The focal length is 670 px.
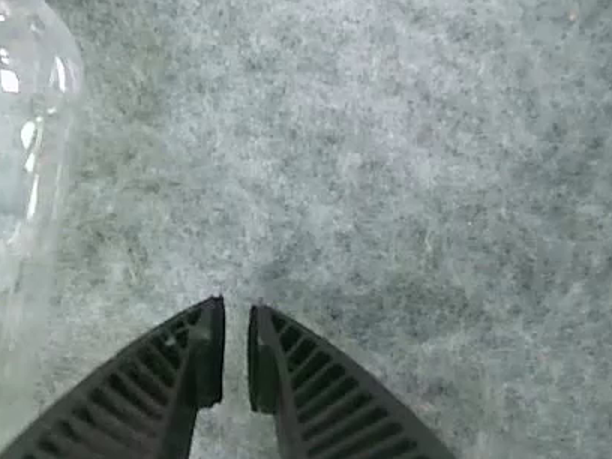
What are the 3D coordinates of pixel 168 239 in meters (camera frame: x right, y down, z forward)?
(-0.028, 0.002, 0.138)

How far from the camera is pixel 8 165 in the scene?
5.42 inches

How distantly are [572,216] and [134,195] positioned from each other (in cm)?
9.1

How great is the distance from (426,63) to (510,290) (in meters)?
0.051

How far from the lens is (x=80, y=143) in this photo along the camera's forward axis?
0.139 m

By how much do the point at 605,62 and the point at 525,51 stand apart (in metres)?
0.017

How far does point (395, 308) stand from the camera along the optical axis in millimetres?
138

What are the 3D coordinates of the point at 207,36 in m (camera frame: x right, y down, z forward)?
(-0.021, -0.041, 0.143)

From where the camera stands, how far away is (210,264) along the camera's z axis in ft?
0.451

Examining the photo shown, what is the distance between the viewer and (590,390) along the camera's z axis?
5.46 inches

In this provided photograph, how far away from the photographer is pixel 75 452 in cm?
8.8

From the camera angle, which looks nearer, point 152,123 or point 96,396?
point 96,396

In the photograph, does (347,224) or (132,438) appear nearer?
(132,438)

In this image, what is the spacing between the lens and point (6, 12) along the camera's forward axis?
0.140m

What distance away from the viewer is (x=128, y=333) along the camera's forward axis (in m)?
0.135

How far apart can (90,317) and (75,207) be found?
0.89 inches

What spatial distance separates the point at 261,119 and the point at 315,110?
12mm

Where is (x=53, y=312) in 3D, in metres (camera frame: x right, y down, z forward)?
(-0.051, 0.017, 0.135)

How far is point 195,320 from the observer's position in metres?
0.120

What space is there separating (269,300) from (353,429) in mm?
46
